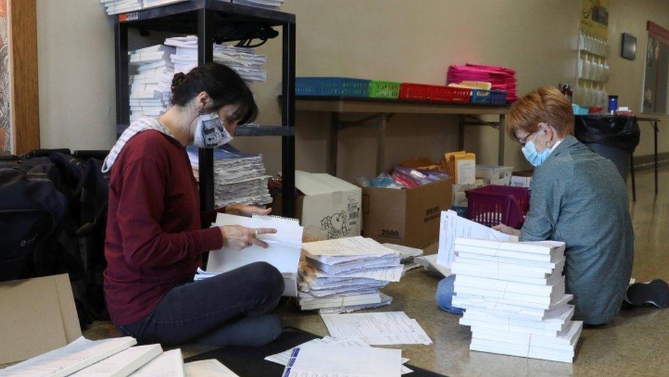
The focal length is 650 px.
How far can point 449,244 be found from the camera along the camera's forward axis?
9.46 ft

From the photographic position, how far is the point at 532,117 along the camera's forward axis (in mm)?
2377

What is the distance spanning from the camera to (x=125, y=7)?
276 cm

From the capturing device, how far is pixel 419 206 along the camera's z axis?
3.68m

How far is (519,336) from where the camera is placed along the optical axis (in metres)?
2.12

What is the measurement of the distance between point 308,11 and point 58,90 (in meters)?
1.68

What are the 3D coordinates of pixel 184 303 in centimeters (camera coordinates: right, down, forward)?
(-47, 35, 202)

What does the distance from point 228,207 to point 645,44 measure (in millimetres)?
9144

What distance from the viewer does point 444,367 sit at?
2.03m

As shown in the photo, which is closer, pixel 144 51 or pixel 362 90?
pixel 144 51

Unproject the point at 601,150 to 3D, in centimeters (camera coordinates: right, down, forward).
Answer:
(230, -33, 563)

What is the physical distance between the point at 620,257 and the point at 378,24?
2664 millimetres

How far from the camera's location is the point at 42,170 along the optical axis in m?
2.20

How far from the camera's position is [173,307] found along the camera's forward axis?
2.02 metres

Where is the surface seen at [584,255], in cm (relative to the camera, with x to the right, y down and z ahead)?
(87, 23, 226)

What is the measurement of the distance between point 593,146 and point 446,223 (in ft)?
10.9

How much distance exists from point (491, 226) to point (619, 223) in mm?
1562

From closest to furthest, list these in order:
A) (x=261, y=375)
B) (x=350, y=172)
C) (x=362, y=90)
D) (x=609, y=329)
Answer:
1. (x=261, y=375)
2. (x=609, y=329)
3. (x=362, y=90)
4. (x=350, y=172)

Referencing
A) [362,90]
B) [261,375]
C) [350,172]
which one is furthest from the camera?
[350,172]

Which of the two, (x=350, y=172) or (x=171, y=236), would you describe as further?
(x=350, y=172)

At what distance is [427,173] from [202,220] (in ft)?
6.81

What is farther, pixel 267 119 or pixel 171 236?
pixel 267 119

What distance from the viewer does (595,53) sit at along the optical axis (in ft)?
26.2
